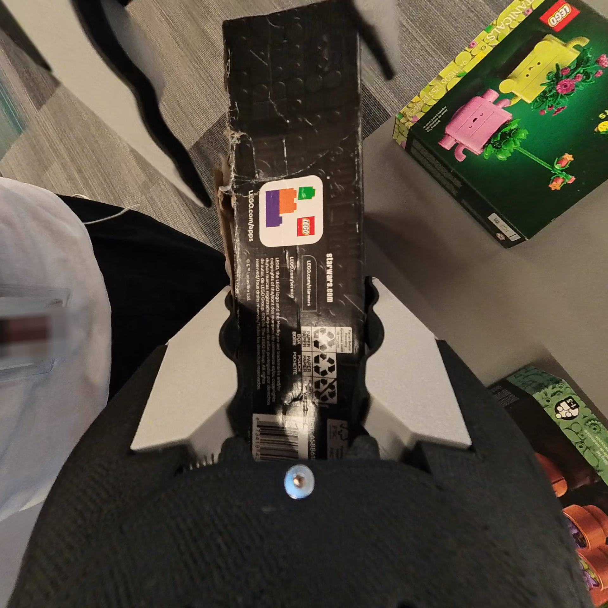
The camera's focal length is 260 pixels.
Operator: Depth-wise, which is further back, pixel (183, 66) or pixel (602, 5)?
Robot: pixel (183, 66)
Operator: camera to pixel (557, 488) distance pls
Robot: 25.0 cm
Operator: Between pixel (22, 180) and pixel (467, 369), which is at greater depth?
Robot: pixel (22, 180)
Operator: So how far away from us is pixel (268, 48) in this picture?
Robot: 11.1 cm
